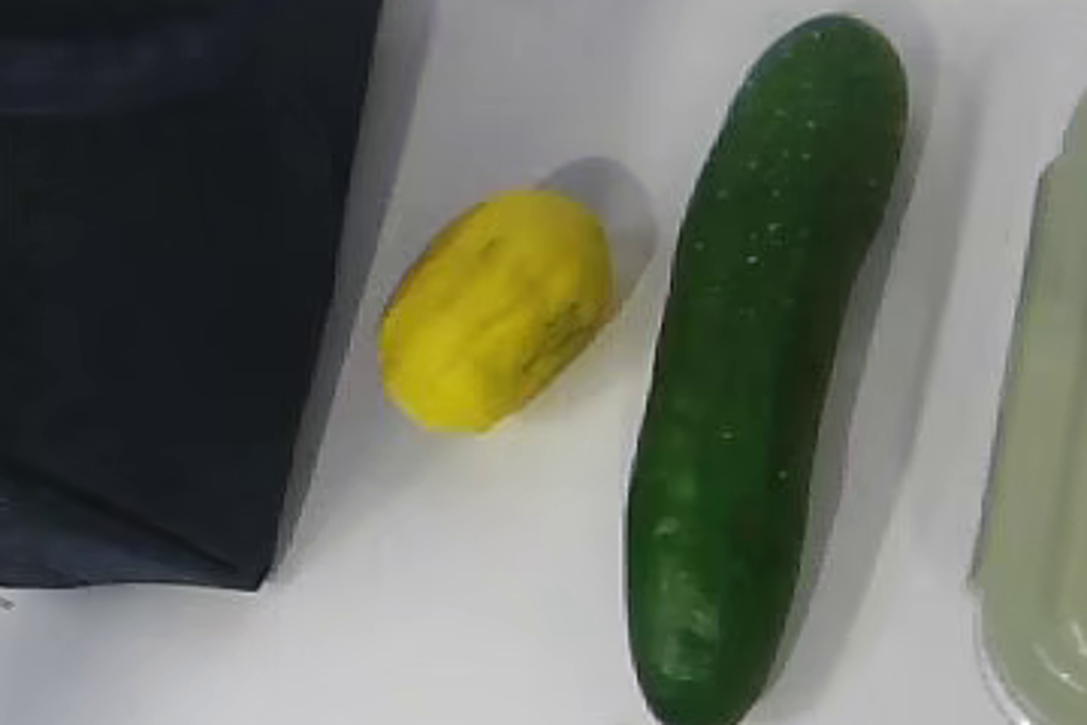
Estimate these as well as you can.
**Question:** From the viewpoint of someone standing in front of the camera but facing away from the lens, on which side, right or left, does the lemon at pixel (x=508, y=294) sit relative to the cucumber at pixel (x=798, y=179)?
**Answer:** left

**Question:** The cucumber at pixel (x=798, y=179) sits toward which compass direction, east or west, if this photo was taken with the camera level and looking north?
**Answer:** east

